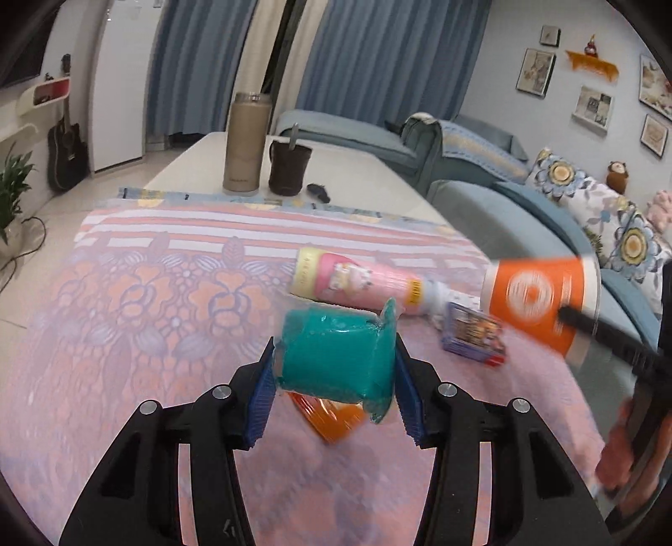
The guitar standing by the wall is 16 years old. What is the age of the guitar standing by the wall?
The guitar standing by the wall is 16 years old.
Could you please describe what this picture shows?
The picture shows a black gripper holding a teal wrapped item above a table with a patterned pink cloth, with several other items on the table and a living room with a sofa and curtains behind it.
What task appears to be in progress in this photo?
A gripper appears to be picking up a teal wrapped item from a table covered with a patterned cloth.
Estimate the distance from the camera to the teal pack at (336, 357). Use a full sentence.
The teal pack at (336, 357) has a depth from the camera of 0.092 m.
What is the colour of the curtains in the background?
Greyish blue
